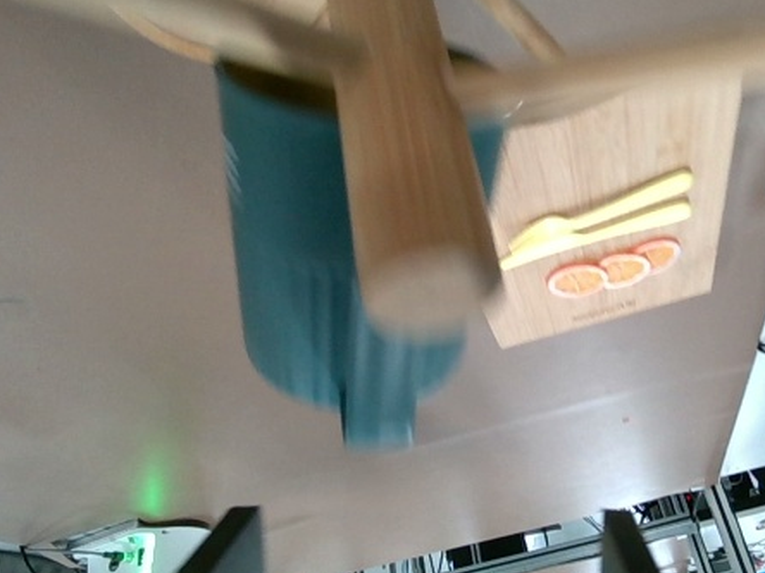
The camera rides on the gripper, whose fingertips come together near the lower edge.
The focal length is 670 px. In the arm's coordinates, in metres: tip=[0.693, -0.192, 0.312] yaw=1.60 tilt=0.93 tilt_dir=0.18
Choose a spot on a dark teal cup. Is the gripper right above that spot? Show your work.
Dark teal cup: pixel (312, 343)
Spot straight below the gripper: (406, 418)
Gap right in the image ≈ -0.020 m
Gap up in the image ≈ 0.022 m
Image right, in the arm's axes = (cos(yaw), sin(yaw)) = (cos(1.60), sin(1.60)) = (-0.029, 1.000)
Image up, in the arm's axes = (-sin(yaw), cos(yaw)) = (-1.000, -0.029)
Move = gap right × image right + gap up × image up = -0.020 × (-0.029, 1.000) + 0.022 × (-1.000, -0.029) = (-0.021, -0.021) m
Goal = tip + move = (0.693, -0.192) + (-0.021, -0.021) = (0.672, -0.213) m
Length of the move = √((-0.021)² + (-0.021)²) = 0.030 m
Lined up (within 0.02 m)? 0.030 ≥ 0.02, so no
